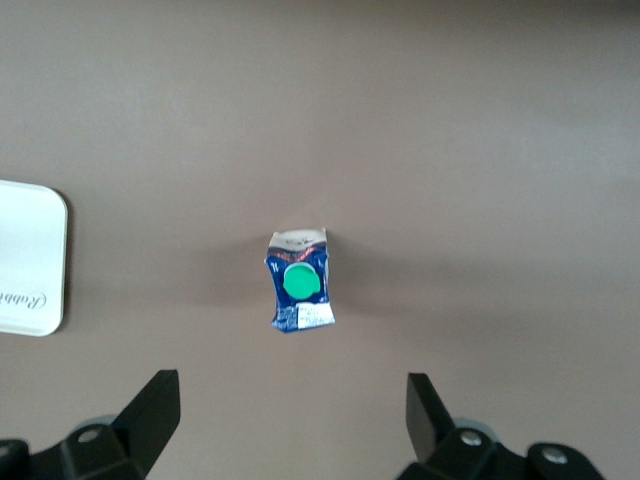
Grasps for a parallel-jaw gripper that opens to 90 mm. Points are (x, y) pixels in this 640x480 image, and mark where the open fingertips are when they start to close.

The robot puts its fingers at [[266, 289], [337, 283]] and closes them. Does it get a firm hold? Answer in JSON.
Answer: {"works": true}

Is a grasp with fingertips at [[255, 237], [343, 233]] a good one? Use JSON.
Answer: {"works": false, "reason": "misses"}

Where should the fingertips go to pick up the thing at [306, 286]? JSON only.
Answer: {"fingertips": [[267, 291], [337, 284]]}

